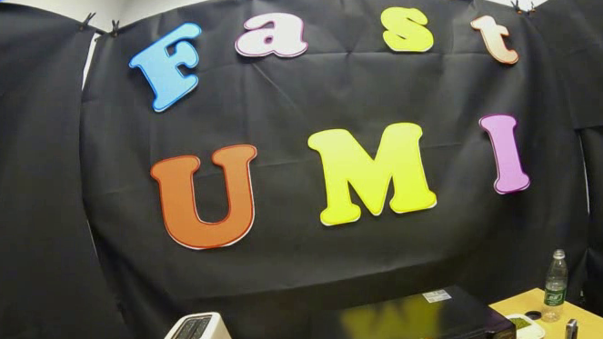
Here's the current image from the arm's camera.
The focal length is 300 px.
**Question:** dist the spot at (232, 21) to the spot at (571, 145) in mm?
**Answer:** about 1265 mm

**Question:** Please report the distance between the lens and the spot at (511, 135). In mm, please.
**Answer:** about 728 mm

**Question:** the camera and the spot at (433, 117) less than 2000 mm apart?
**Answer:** yes

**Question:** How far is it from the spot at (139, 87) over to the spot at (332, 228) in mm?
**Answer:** about 752 mm

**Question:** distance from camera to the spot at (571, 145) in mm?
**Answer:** about 721 mm

